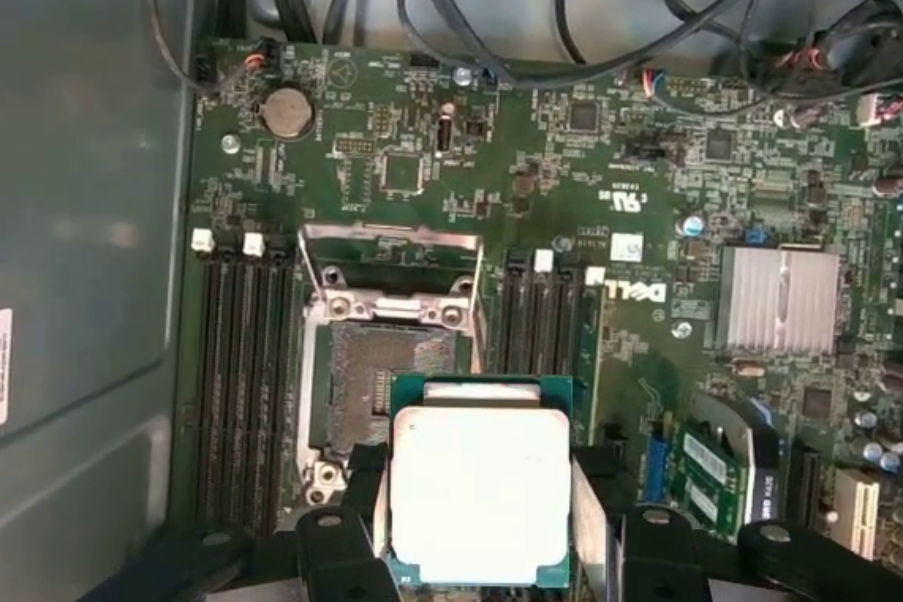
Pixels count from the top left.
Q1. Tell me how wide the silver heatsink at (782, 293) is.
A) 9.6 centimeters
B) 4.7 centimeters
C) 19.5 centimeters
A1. B

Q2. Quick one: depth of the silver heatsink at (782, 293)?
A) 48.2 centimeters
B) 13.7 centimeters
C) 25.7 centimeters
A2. C

